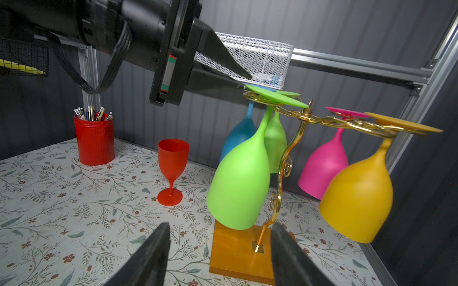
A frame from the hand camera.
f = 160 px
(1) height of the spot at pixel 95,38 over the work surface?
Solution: About 36 cm.
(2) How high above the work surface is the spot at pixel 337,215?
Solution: About 20 cm.
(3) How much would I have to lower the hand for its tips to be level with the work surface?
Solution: About 28 cm.
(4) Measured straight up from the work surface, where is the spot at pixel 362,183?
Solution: About 26 cm.
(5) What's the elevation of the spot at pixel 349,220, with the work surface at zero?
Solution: About 20 cm.
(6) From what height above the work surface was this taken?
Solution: About 36 cm.
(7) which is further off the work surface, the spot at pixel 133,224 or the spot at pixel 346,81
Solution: The spot at pixel 346,81.
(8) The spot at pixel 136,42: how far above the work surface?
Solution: About 37 cm.
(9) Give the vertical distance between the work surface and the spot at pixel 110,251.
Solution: About 0 cm.
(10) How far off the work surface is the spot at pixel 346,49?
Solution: About 48 cm.
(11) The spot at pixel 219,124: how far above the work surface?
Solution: About 17 cm.
